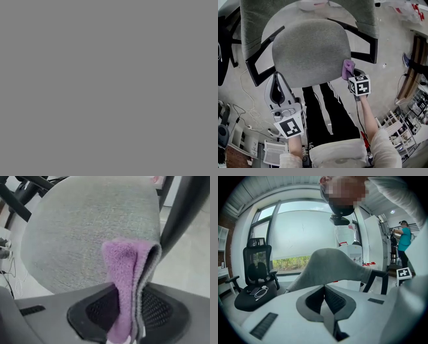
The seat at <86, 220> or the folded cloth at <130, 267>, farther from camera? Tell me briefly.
the seat
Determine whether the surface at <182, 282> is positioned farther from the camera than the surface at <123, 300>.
Yes
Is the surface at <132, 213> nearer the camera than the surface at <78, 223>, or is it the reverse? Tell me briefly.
The surface at <132, 213> is nearer the lens.
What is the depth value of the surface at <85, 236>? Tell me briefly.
Its depth is about 0.164 metres.
